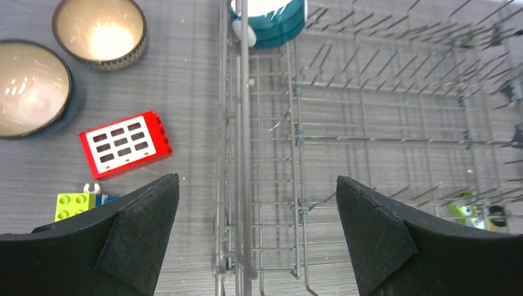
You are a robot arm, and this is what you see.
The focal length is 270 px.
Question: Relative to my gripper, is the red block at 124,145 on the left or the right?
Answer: Hmm, left.

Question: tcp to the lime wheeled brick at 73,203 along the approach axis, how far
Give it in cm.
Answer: Approximately 5.8 cm.

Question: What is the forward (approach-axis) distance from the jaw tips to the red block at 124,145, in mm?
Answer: About 143 mm.

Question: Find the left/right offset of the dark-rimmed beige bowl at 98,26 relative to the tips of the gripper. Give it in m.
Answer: 0.229 m left or so.

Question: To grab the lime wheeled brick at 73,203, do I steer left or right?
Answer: Left, judging by the image.

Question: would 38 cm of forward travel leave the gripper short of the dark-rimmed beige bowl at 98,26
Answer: No

